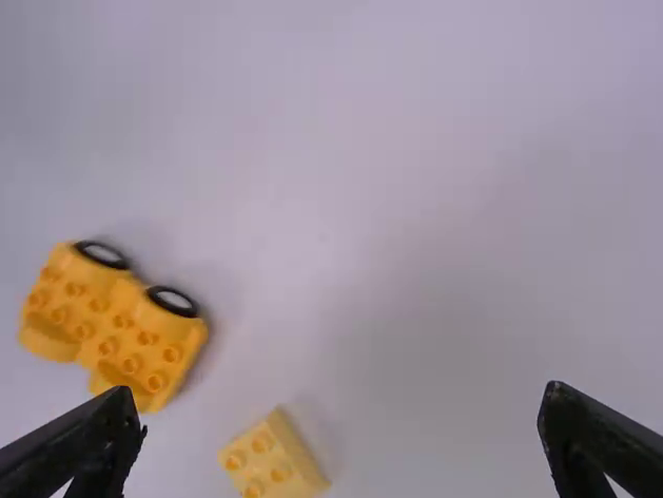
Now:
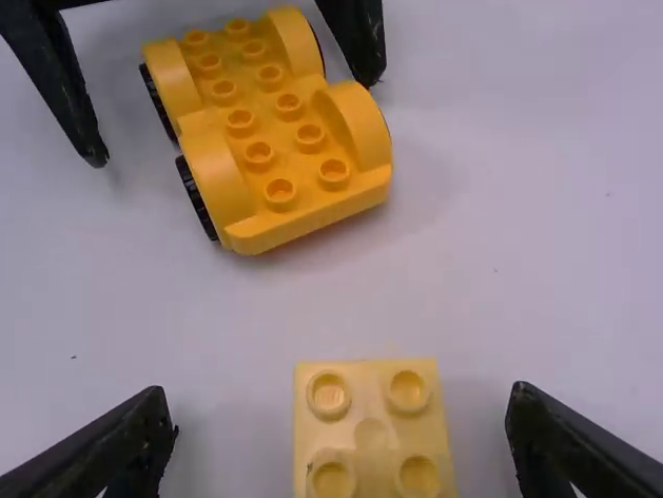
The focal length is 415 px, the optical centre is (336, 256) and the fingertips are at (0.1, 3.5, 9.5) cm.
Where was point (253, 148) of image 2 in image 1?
[125, 367]
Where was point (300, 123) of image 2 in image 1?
[136, 334]
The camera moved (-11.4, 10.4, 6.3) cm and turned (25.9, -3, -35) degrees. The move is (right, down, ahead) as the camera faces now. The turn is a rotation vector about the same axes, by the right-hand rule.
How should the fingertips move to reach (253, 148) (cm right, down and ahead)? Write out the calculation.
Match in image 1: (125, 367)
Lens distortion: small
With the camera's turn undone = (125, 367) rotated by (-25.9, 3, 35) degrees = (31, 417)
Disparity in y = 417 − 148 = 269 px
Pixels from centre = 417 − 256 = 161 px
Depth = (focal length × move down − pixels from centre × move ahead) ÷ disparity = (415 × 10.4 − 161 × 6.3) ÷ 269 = (4316 − 1014.3) ÷ 269 = 3301.7 ÷ 269 = 12.3 cm
Right of the camera = (x − centre x) × depth ÷ focal length = (253 − 336) × 12.3 ÷ 415 = -2.5 cm
Down from the camera = (y − centre y) × depth ÷ focal length = (148 − 256) × 12.3 ÷ 415 = -3.2 cm
Offset = (right, down, depth) − fingertips = (-2.5, -3.2, 12.3) − (0.1, 3.5, 9.5) = (-2.6, -6.7, 2.8) cm
Between the fingers? no
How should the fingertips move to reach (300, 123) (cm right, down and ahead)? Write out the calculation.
Match in image 1: (136, 334)
Lens distortion: small
With the camera's turn undone = (136, 334) rotated by (-25.9, 3, 35) degrees = (70, 392)
Disparity in y = 392 − 123 = 269 px
Pixels from centre = 392 − 256 = 136 px
Depth = (focal length × move down − pixels from centre × move ahead) ÷ disparity = (415 × 10.4 − 136 × 6.3) ÷ 269 = (4316 − 856.8) ÷ 269 = 3459.2 ÷ 269 = 12.9 cm
Right of the camera = (x − centre x) × depth ÷ focal length = (300 − 336) × 12.9 ÷ 415 = -1.1 cm
Down from the camera = (y − centre y) × depth ÷ focal length = (123 − 256) × 12.9 ÷ 415 = -4.1 cm
Offset = (right, down, depth) − fingertips = (-1.1, -4.1, 12.9) − (0.1, 3.5, 9.5) = (-1.2, -7.6, 3.4) cm
Between the fingers? no
